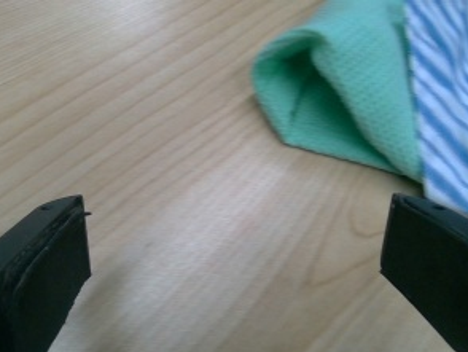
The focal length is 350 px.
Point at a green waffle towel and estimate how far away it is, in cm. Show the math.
Pixel: (330, 75)
Endpoints: (260, 102), (407, 86)
Size in the image = √((407 - 260)² + (102 - 86)²) = 148 px
True size ≈ 6.0 cm
Distance = focal length × true size / size in the image = 350 × 6.0 / 148 = 14.2 cm
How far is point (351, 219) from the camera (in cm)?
13.2
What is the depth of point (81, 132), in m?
0.142
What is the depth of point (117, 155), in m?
0.138
